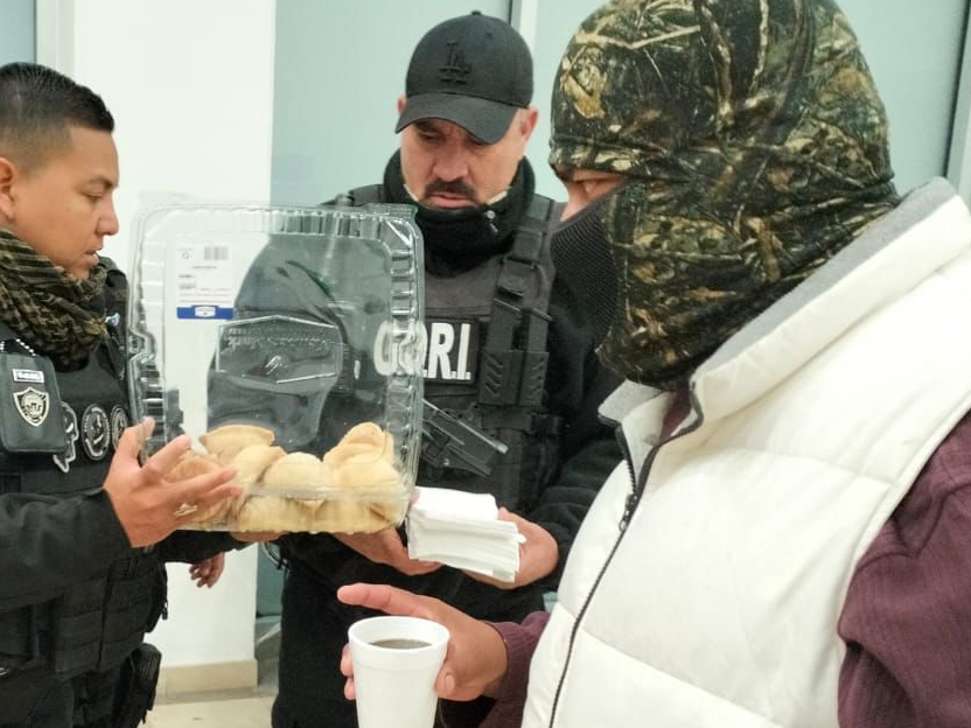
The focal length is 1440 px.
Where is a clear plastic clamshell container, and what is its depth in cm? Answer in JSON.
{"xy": [284, 357], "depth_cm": 168.5}
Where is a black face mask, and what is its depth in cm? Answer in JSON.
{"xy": [587, 268], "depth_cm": 97.5}
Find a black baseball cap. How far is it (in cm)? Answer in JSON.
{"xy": [469, 75], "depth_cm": 163.2}
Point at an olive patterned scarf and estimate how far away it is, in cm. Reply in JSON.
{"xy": [5, 268], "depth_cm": 138.7}
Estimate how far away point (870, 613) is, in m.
0.748
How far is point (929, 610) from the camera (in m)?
0.730
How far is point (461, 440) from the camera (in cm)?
161.4
